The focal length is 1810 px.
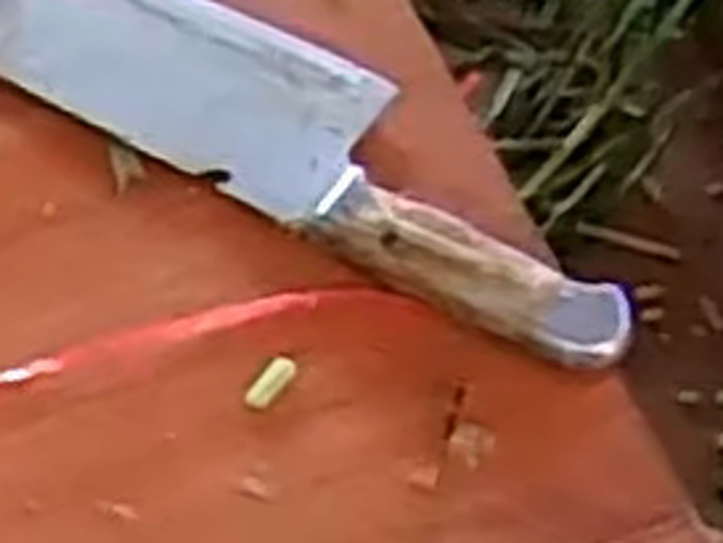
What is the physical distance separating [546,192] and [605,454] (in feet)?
1.458

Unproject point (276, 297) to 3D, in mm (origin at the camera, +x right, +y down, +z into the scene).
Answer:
(-28, 9, 608)

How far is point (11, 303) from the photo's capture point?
0.610m

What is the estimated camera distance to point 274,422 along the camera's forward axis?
1.918 ft

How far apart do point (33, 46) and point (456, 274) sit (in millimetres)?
194

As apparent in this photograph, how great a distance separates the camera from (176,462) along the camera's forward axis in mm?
575

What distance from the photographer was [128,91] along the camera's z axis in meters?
0.660

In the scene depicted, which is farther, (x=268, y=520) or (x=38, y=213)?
(x=38, y=213)

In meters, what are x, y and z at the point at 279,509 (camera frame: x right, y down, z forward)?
(-0.026, 0.075, 0.569)

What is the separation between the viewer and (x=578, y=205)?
3.305 ft

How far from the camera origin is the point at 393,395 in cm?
59.1

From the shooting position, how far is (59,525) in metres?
0.564

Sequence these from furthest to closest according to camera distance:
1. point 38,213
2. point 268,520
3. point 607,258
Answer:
point 607,258 → point 38,213 → point 268,520

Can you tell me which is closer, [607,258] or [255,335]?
[255,335]

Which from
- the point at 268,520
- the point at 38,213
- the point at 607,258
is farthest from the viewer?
the point at 607,258

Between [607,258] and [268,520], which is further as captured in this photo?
[607,258]

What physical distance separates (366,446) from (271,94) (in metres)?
0.142

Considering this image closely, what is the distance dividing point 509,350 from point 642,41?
1.590 ft

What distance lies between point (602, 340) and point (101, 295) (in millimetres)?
166

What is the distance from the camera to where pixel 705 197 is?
3.353ft

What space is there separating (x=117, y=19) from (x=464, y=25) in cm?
44.1

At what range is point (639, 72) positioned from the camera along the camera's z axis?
1.040 m

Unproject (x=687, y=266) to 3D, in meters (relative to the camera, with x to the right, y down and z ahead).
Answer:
(0.174, -0.003, 0.994)
